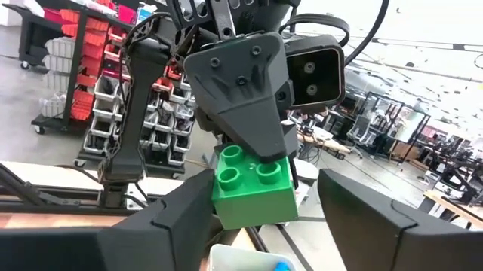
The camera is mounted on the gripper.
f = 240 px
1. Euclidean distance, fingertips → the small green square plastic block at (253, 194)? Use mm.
Looks like 17mm.
